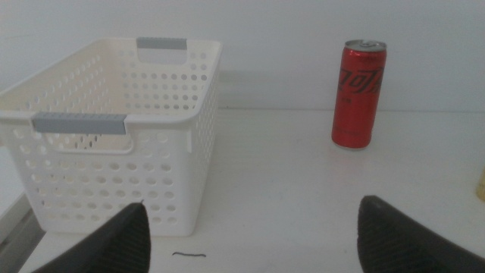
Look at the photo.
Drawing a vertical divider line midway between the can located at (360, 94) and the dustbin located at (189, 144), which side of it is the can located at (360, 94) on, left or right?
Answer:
right
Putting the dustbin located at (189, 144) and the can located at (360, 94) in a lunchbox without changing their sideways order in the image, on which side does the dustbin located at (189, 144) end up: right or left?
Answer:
left
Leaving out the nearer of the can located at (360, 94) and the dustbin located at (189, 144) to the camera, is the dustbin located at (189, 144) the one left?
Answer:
no
